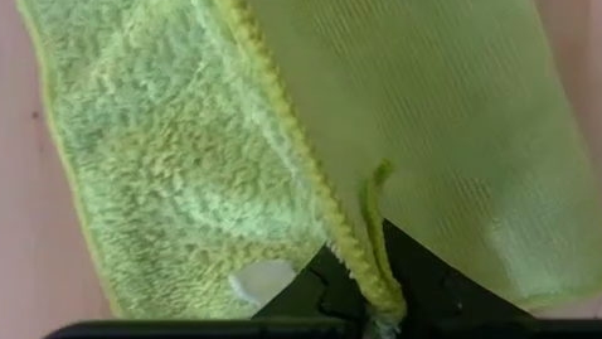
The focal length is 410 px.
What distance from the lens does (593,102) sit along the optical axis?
13.0 cm

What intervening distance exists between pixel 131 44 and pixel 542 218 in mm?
146

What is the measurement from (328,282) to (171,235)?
8.7 cm

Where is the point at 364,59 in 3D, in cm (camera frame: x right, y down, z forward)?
(2.1, -3.5, 13.0)

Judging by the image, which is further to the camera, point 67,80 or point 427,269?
point 67,80

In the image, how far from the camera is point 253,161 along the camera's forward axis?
13.3 centimetres

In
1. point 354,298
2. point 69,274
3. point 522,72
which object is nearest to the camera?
point 354,298

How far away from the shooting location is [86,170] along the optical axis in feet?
0.474

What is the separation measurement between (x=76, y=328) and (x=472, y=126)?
0.121m

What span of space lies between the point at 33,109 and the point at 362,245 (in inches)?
5.11

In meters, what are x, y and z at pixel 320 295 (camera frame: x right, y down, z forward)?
(0.003, 0.020, 0.064)

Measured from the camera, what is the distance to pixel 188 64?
0.441ft

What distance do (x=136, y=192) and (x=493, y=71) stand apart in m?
0.124

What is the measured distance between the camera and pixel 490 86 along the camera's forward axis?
5.00 inches

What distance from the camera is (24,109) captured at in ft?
0.491

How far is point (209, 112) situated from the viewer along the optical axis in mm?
135

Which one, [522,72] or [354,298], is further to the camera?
[522,72]

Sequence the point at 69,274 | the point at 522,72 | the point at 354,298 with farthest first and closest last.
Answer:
the point at 69,274, the point at 522,72, the point at 354,298

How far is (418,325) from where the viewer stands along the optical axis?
6.3 cm

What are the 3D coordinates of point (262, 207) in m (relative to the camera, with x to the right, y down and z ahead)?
(-0.012, 0.012, 0.133)

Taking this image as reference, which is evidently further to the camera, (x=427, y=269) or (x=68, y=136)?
(x=68, y=136)

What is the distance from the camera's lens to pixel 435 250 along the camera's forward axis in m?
0.130

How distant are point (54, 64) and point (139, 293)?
8.2 centimetres
